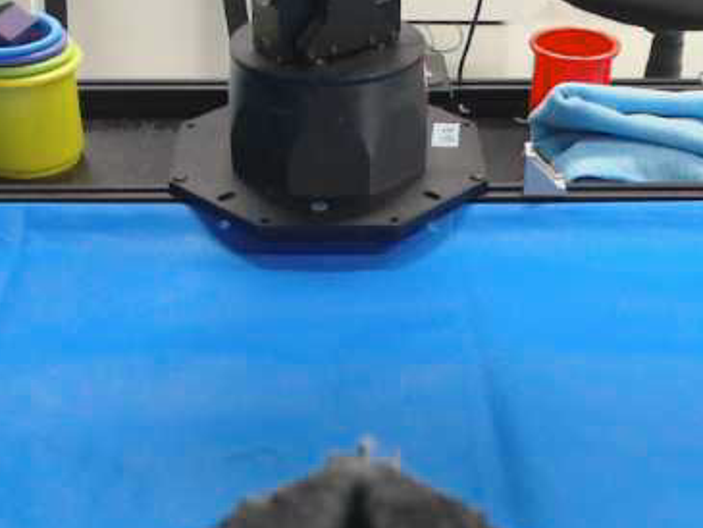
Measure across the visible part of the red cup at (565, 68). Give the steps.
Physical span ≈ 5.9 cm
Edge pixels: (534, 68), (611, 68)
Span in the image = 611 - 534 = 77 px
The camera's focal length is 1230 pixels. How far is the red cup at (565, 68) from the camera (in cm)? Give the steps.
Distance from the camera = focal length × physical span / span in the image = 1230 × 5.9 / 77 = 94.2 cm
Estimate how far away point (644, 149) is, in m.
0.884
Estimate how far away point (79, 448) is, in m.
0.622
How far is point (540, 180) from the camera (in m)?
0.857
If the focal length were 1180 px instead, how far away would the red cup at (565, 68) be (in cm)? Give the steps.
Distance from the camera = focal length × physical span / span in the image = 1180 × 5.9 / 77 = 90.4 cm
